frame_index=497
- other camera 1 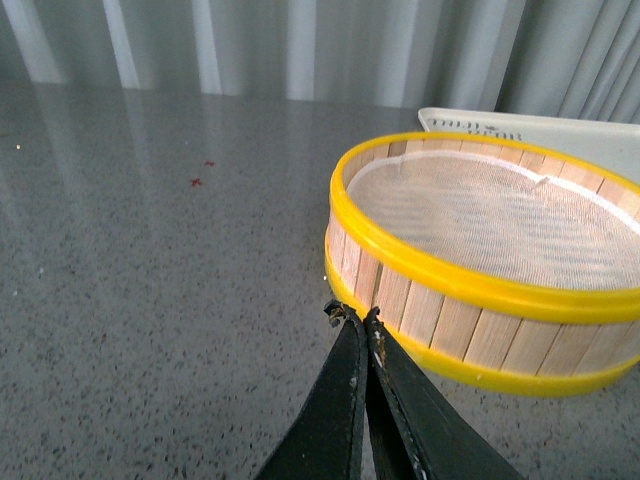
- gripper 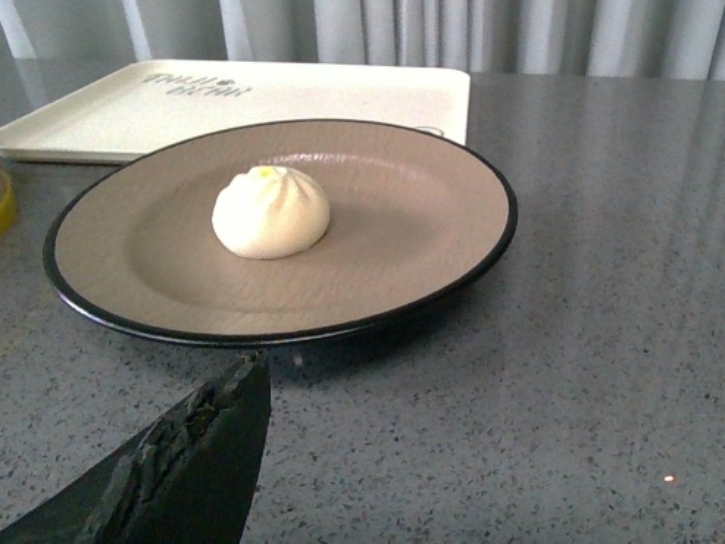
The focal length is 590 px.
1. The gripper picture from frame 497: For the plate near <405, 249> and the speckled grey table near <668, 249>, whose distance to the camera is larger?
The speckled grey table.
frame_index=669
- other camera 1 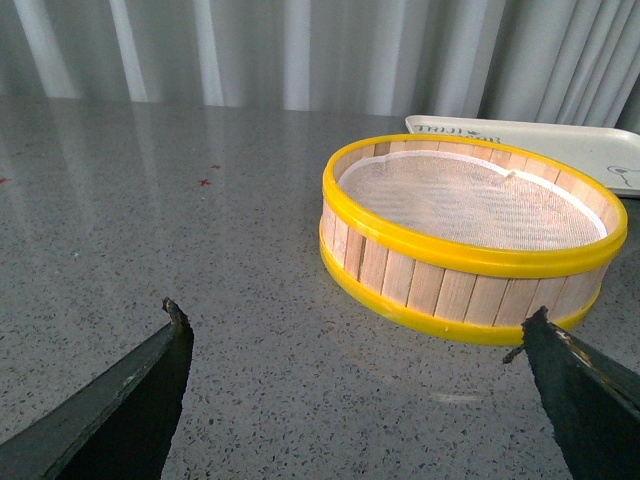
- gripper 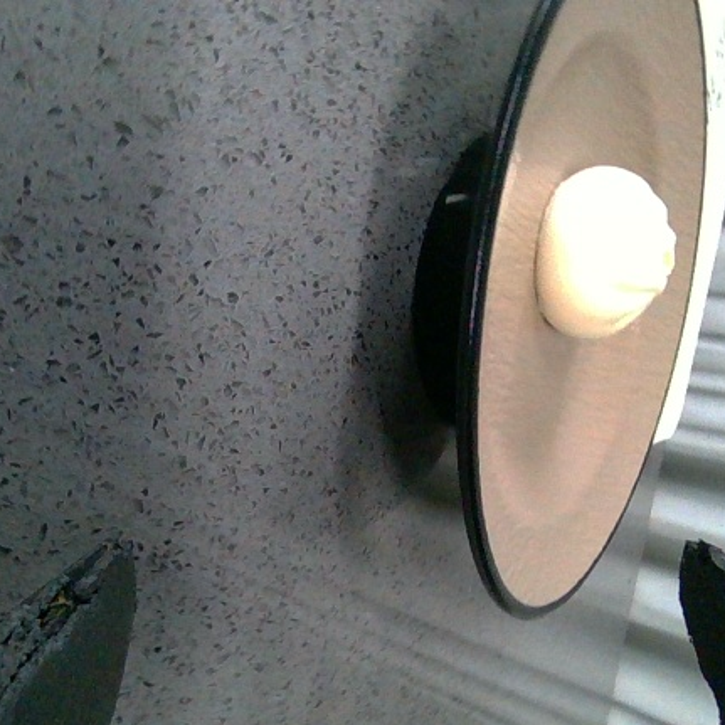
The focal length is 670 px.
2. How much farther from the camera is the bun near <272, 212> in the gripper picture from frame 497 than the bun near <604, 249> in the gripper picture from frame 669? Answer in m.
0.076 m.
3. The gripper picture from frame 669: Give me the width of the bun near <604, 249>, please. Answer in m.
0.046 m.
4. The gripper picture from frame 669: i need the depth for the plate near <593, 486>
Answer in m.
0.288 m.
